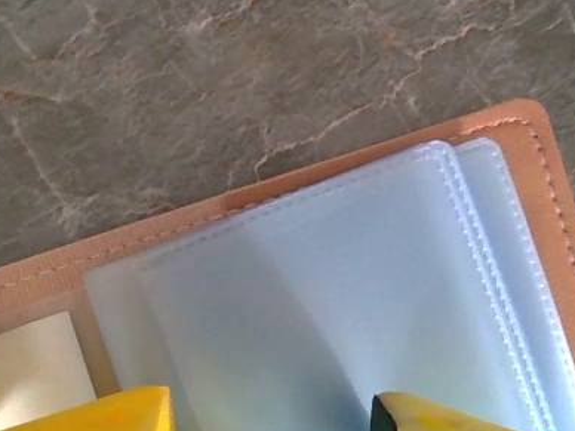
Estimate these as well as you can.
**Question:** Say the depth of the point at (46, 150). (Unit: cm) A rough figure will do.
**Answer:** 10 centimetres

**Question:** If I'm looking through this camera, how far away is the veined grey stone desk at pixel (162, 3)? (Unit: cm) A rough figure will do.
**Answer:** 10 centimetres

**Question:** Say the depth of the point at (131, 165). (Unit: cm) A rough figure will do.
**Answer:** 10 centimetres

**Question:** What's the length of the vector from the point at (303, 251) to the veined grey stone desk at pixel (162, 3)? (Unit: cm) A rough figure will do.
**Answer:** 5 centimetres

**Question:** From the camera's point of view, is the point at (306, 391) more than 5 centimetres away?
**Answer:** yes

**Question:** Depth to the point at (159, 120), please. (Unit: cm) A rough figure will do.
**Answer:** 10 centimetres

